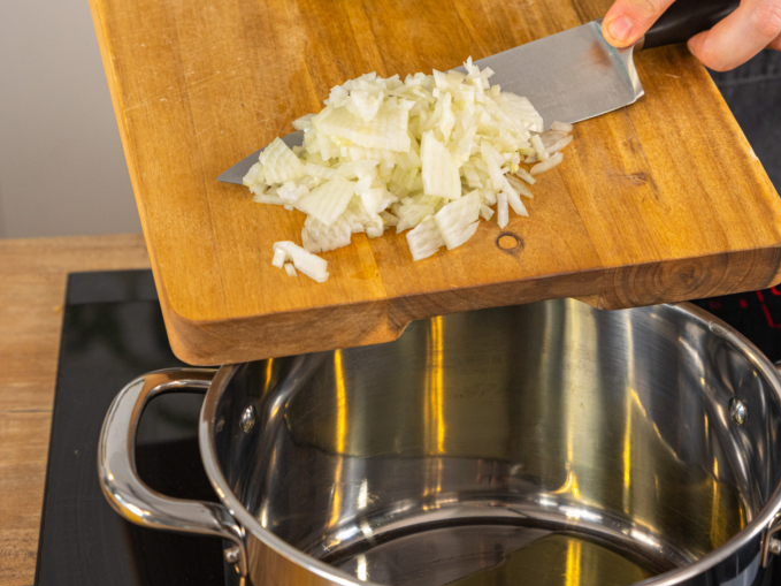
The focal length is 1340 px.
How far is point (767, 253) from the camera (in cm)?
58.4
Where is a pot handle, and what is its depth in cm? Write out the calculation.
Position in the image: (134, 486)
Edges: (124, 387), (242, 573)
Apparent span = sqrt((242 - 124)**2 + (573 - 387)**2) = 220 px
True span ~ 8.5 cm
Distance = focal length * true span / apparent span = 1340 * 8.5 / 220 = 51.8 cm
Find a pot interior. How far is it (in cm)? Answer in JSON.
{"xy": [507, 448], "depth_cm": 68.1}
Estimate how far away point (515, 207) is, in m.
0.588
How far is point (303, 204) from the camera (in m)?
0.578
